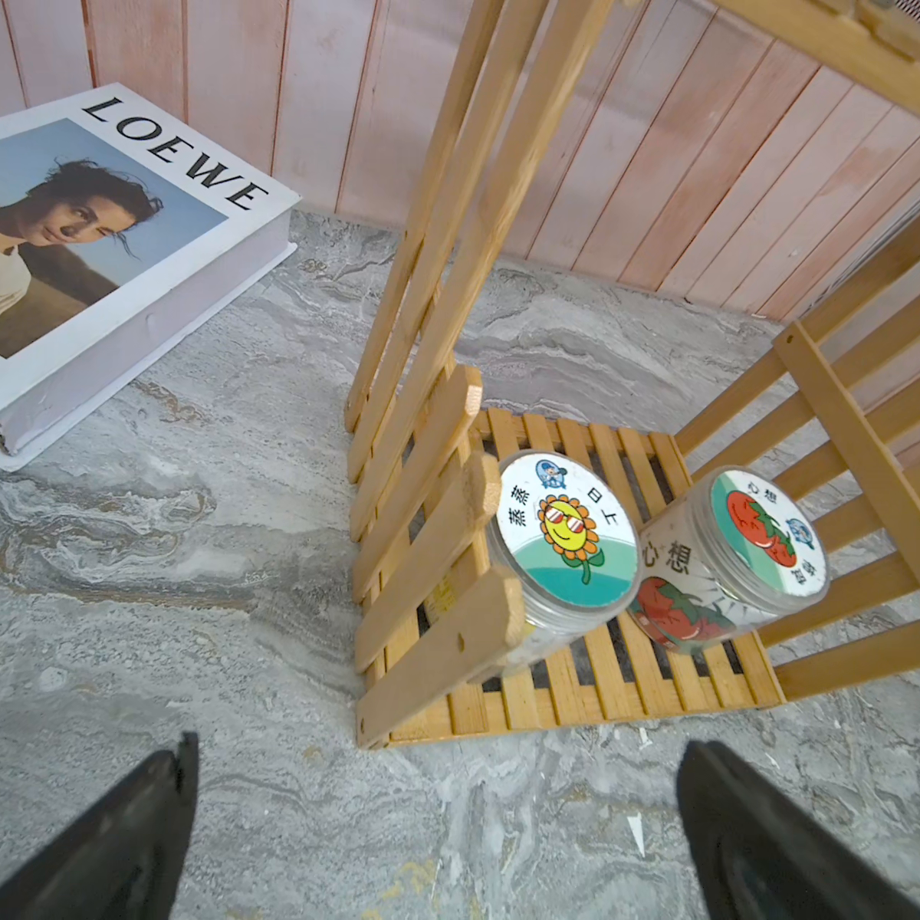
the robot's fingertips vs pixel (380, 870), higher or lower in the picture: higher
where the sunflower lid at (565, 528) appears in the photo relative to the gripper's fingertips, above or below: above
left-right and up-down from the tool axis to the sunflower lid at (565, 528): 2.3 inches to the right, 1.6 inches down
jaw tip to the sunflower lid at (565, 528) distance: 6.0 inches
